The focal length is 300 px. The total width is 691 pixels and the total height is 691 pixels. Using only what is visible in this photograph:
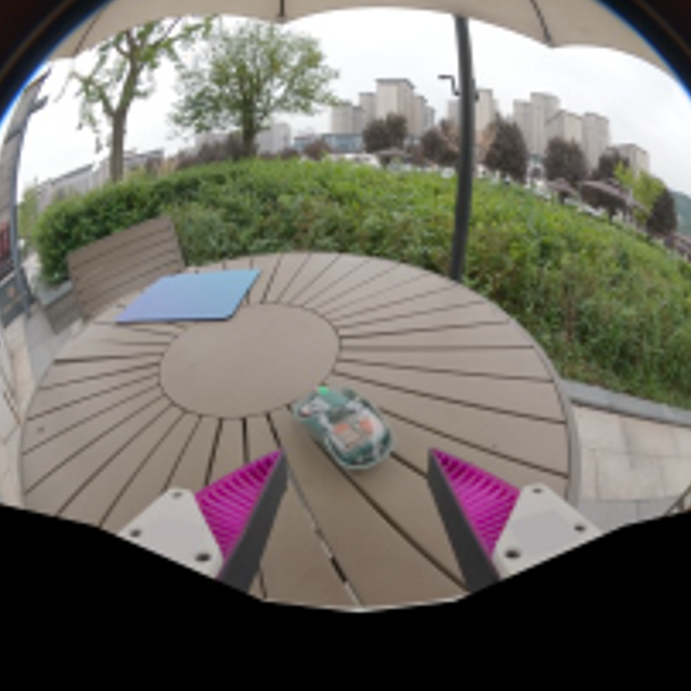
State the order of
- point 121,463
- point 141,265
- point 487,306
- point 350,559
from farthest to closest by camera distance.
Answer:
point 141,265
point 487,306
point 121,463
point 350,559

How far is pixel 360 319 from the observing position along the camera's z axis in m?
0.43

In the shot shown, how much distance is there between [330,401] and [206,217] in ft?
8.16

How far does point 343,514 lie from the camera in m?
0.20

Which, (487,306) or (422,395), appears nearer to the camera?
(422,395)

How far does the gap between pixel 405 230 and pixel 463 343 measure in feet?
4.66

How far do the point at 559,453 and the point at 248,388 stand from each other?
328 mm

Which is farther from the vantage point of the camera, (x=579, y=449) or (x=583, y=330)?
(x=583, y=330)

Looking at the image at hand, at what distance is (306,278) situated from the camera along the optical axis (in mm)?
564

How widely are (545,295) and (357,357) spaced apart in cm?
165.7

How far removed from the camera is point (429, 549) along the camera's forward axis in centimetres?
16.9

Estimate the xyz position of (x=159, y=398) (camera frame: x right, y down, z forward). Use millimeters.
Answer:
(-213, 61, 289)

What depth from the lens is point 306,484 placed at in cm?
21.9

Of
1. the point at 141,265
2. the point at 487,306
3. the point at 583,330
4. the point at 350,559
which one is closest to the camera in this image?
the point at 350,559

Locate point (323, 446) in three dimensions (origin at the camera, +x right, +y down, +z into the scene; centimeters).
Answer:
(-2.0, 8.7, 24.9)

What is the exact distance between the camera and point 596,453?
3.236 feet

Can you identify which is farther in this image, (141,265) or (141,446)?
(141,265)

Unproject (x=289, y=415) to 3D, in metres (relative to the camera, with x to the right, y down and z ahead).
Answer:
(-0.055, 0.067, 0.280)

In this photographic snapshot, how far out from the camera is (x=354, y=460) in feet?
0.74

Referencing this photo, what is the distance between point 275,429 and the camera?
26.8cm

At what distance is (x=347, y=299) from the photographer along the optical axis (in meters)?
0.48

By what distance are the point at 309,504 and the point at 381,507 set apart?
2.14 inches

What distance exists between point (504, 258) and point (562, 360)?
710 mm
